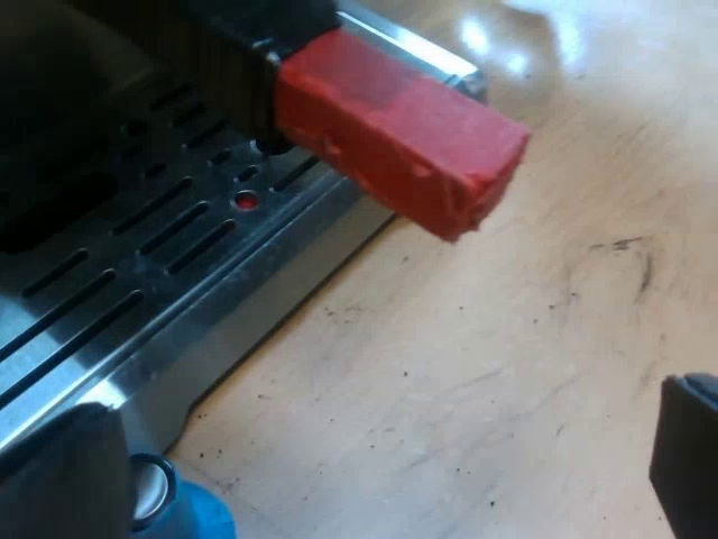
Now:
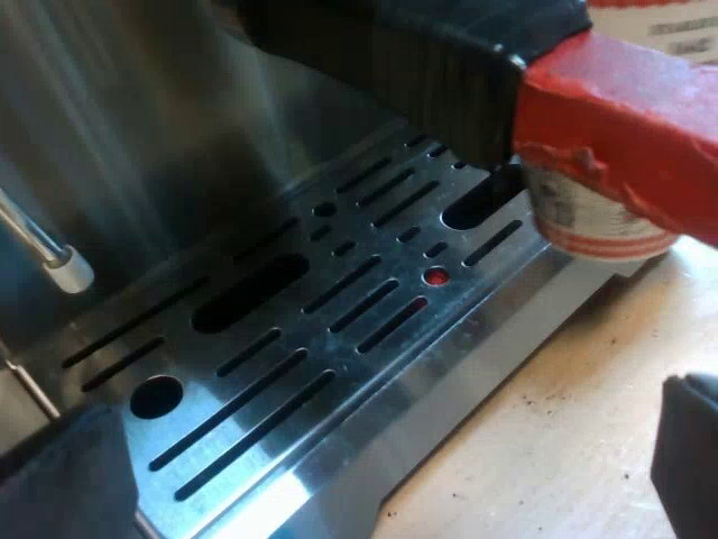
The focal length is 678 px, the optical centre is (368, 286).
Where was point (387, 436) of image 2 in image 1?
[194, 350]
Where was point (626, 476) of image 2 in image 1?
[405, 374]
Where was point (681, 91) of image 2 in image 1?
[397, 97]
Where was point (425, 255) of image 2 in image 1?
[236, 179]
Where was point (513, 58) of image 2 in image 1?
[268, 56]
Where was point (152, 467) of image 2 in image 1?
out of view
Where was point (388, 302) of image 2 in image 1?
[198, 225]
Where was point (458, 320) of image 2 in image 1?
[263, 244]
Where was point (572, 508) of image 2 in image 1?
[359, 402]
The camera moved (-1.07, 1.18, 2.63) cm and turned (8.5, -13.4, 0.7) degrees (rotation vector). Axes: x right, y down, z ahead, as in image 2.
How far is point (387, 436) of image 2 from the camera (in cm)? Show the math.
In image 1: (194, 350)
Lens distortion: small
Corrected for the turn = (194, 350) rotated by (-8.5, 13.4, -0.7) degrees = (356, 452)
Shift in x = 356 - 387 = -31 px
Pixels from centre = 356 - 368 = -12 px
Depth = (focal length * move right - pixels from centre * move ahead) / shift = (678 * (-1.07) - (-12) * 2.63) / (-31) = (-725.46 - (-31.56)) / (-31) = -693.9 / (-31) = 22.4 cm
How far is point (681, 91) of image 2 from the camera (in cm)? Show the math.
In image 1: (397, 97)
Lens distortion: small
Corrected for the turn = (397, 97) rotated by (-8.5, 13.4, -0.7) degrees = (556, 196)
Shift in x = 556 - 681 = -125 px
Pixels from centre = 556 - 368 = 188 px
Depth = (focal length * move right - pixels from centre * move ahead) / shift = (678 * (-1.07) - 188 * 2.63) / (-125) = (-725.46 - 494.44) / (-125) = -1219.9 / (-125) = 9.8 cm
